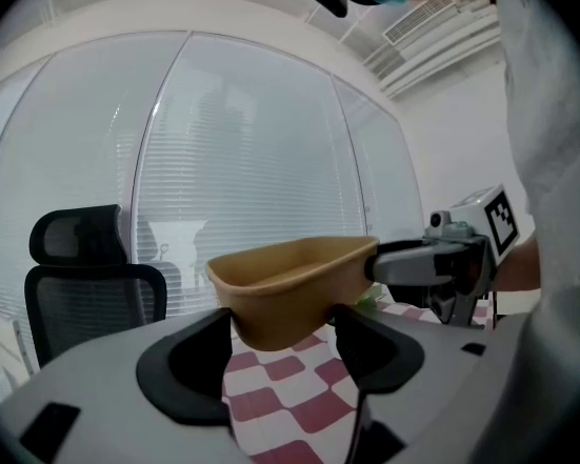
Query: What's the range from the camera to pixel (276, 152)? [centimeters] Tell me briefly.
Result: In camera coordinates, pixel (276, 152) has a depth of 65.6 centimeters.
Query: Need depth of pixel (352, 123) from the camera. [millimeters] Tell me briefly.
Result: Seen from the camera, pixel (352, 123) lies at a depth of 959 millimeters.
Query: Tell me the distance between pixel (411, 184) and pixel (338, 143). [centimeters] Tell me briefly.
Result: Measured point to point, pixel (411, 184) and pixel (338, 143) are 101.5 centimeters apart.
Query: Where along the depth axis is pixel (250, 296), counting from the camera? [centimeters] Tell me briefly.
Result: Pixel (250, 296) has a depth from the camera of 7.2 centimeters.
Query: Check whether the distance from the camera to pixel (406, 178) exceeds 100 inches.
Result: nope
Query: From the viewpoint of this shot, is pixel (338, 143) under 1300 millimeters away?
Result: yep
